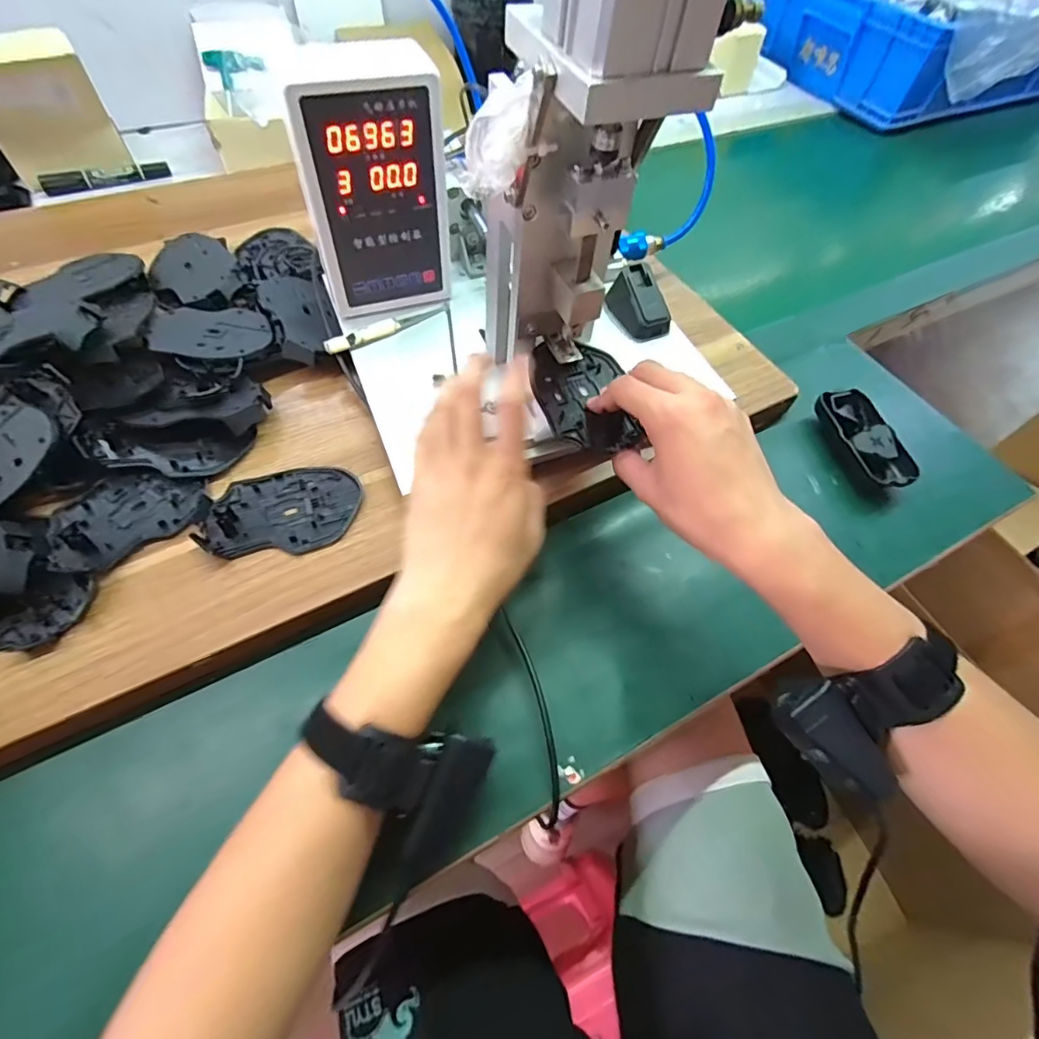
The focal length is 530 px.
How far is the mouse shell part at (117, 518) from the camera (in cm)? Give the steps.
Edges: (49, 564), (202, 482)
Physical size ~ 12.6 cm
Size in the image = sqrt((202 - 49)**2 + (564 - 482)**2) = 174 px
Distance = focal length * physical size / size in the image = 530 * 12.6 / 174 = 38.4 cm
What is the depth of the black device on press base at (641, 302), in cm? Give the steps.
Edges: (622, 267), (657, 339)
Physical size ~ 7.4 cm
Size in the image = sqrt((657 - 622)**2 + (339 - 267)**2) = 80 px
Distance = focal length * physical size / size in the image = 530 * 7.4 / 80 = 49.0 cm
